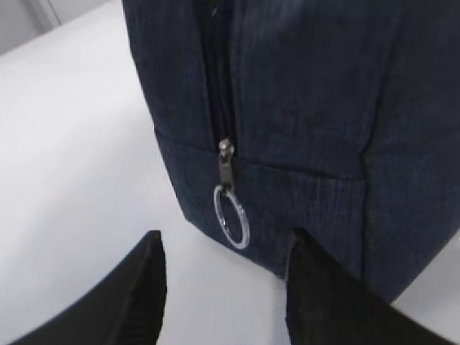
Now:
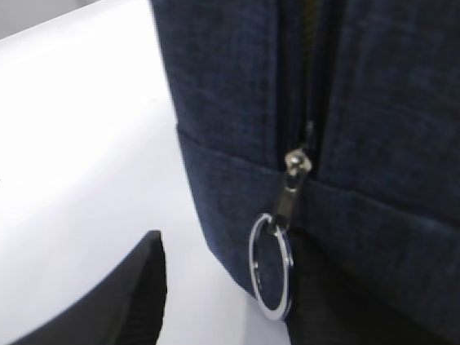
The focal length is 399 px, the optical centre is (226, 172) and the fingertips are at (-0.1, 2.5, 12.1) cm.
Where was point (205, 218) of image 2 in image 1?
[179, 191]
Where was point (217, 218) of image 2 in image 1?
[186, 189]
